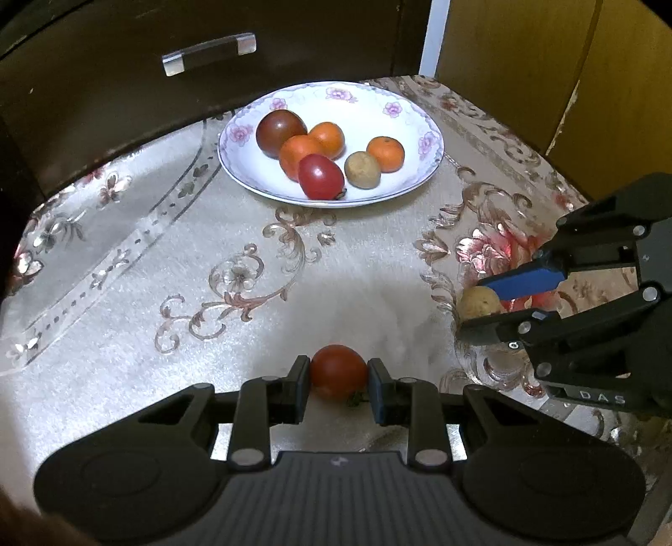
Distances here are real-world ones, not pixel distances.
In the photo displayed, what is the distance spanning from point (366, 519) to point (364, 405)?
0.396 ft

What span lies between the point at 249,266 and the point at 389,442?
13.7cm

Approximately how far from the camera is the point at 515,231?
222 millimetres

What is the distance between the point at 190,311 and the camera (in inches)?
7.10

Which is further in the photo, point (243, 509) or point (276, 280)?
point (276, 280)

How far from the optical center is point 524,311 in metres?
0.129

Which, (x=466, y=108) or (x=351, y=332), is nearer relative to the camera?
(x=351, y=332)

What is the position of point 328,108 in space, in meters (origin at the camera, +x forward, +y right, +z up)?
(0.271, -0.009, 0.180)

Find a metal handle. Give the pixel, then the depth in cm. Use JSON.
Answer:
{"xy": [209, 53], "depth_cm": 20.5}

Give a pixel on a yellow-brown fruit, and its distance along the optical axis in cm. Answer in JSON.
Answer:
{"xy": [362, 169], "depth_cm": 20.9}

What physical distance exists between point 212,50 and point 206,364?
0.267 metres

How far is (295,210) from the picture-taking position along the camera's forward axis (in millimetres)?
225

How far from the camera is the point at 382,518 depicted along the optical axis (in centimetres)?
4.1

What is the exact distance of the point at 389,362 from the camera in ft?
0.564

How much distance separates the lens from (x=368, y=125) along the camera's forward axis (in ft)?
0.871

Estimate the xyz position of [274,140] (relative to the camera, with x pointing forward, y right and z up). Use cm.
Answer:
(21.7, -4.8, 11.6)

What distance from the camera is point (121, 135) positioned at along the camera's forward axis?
23.2 cm

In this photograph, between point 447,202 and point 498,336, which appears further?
point 447,202

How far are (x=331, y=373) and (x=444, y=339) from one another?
0.077 m

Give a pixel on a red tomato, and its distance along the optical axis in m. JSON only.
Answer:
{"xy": [320, 177], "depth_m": 0.191}

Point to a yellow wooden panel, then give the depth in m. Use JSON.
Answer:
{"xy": [546, 63], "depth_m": 0.450}

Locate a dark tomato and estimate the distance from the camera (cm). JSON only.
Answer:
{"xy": [280, 129], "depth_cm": 21.4}

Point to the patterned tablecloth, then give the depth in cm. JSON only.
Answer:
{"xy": [126, 361], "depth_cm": 15.9}
